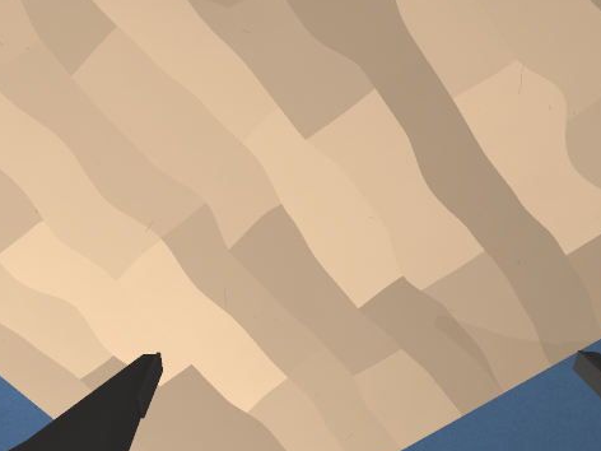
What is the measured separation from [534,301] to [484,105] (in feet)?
0.34

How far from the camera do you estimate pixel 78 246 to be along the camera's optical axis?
0.654 ft

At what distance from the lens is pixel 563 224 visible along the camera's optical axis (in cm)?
21.0

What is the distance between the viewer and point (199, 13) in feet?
0.56

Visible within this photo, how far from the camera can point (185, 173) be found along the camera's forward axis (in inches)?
7.53

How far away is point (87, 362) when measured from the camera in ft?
0.72

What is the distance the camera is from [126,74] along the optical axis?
0.18 metres

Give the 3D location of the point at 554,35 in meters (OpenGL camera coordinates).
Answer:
(0.104, 0.078, -0.182)

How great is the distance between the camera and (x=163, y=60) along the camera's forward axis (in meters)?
0.18

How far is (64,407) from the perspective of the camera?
0.23 m

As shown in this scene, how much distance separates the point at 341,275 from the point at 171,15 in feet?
0.46

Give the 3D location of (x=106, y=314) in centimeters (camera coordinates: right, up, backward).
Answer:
(-10.2, -4.6, -21.2)

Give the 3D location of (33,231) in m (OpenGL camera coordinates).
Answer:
(-0.130, -0.003, -0.196)

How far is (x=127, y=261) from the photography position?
0.667ft
